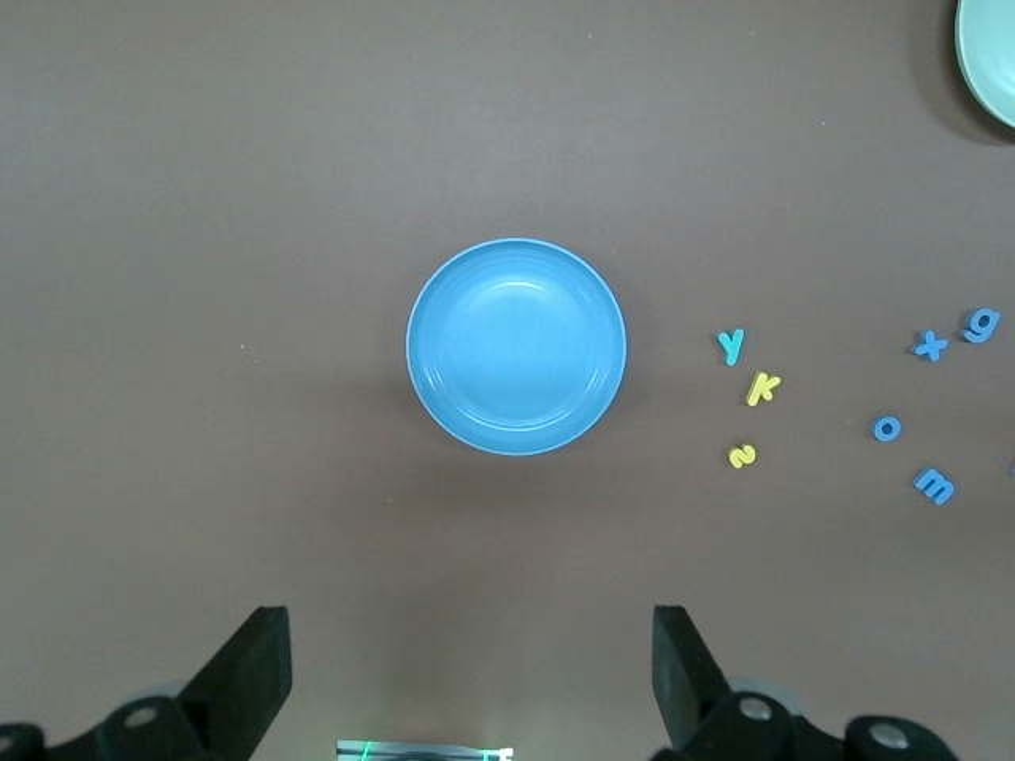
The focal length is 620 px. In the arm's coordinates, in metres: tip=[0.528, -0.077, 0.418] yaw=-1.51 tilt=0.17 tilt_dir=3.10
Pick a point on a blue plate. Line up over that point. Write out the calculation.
Blue plate: at (516, 341)
Going straight down, the gripper lands at: (508, 340)
Error right in the picture ~ 0.007 m
Error up in the picture ~ -0.001 m
Picture right, in the arm's axes = (cos(yaw), sin(yaw)) = (cos(-1.51), sin(-1.51)) = (0.061, -0.998)
Picture up, in the arm's axes = (-sin(yaw), cos(yaw)) = (0.998, 0.061)
Move = error right * picture right + error up * picture up = 0.007 * (0.061, -0.998) + (-0.001) * (0.998, 0.061) = (-0.001, -0.007) m
New position = tip + move = (0.528, -0.077) + (-0.001, -0.007) = (0.527, -0.084) m
Length of the move = sqrt((-0.001)**2 + (-0.007)**2) = 0.007 m
Lined up before moving (within 0.02 m)? 0.007 < 0.02, so yes
